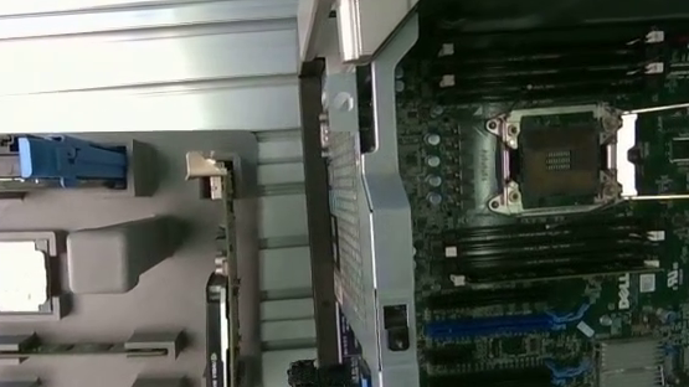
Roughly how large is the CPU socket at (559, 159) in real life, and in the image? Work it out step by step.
Actual size ≈ 8.1 cm
Edge pixels: (500, 162), (616, 158)
Size in the image = √((616 − 500)² + (162 − 158)²) = 116 px
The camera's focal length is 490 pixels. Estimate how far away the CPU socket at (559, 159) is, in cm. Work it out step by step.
Distance = focal length × actual size / size in the image = 490 × 8.1 / 116 = 34.2 cm
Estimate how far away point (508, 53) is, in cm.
33.5
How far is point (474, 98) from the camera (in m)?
0.34
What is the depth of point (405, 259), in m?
0.20
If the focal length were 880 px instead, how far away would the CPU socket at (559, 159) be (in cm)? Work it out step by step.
Distance = focal length × actual size / size in the image = 880 × 8.1 / 116 = 61.4 cm
